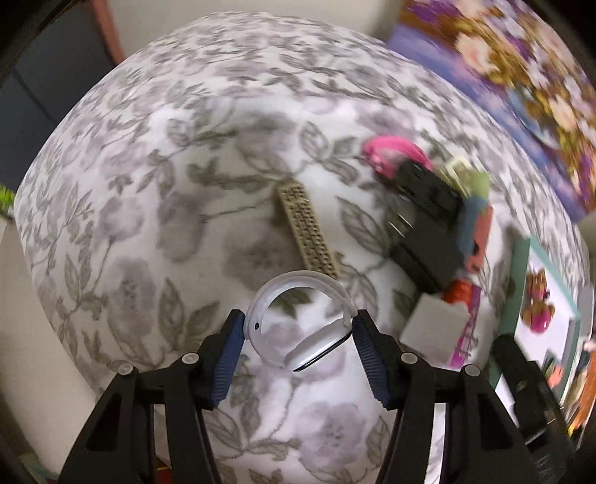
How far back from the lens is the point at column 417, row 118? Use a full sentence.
In this image, the depth of the point at column 417, row 118 is roughly 208 mm.
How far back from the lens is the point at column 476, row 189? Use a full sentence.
In this image, the depth of the point at column 476, row 189 is roughly 156 mm.
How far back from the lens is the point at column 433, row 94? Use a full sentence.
In this image, the depth of the point at column 433, row 94 is roughly 240 mm.
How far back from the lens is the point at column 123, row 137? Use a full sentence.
In this image, the depth of the point at column 123, row 137 is roughly 196 mm.
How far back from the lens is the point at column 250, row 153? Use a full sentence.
In this image, the depth of the point at column 250, row 153 is roughly 193 mm.
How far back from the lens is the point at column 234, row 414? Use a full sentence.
In this image, the depth of the point at column 234, row 414 is roughly 141 mm.
